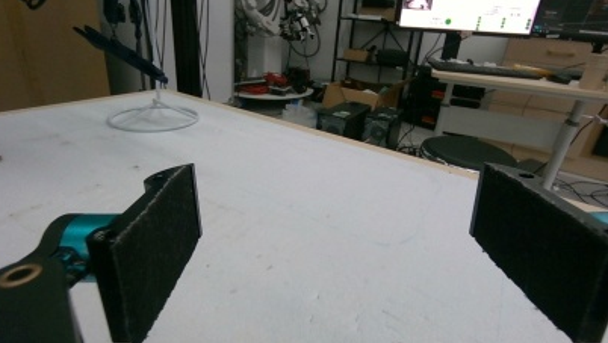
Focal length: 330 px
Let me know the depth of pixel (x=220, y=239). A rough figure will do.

About 27 cm.

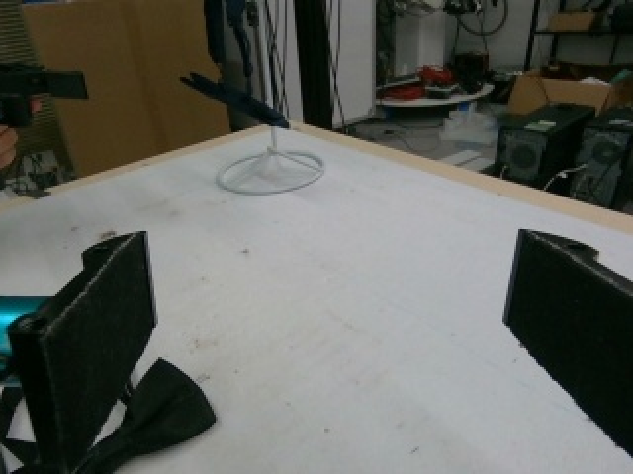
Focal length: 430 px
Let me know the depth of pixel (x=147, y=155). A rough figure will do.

About 193 cm.

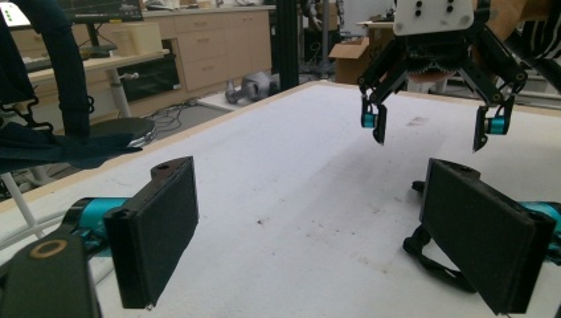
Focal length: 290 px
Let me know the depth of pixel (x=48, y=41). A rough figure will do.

About 18 cm.

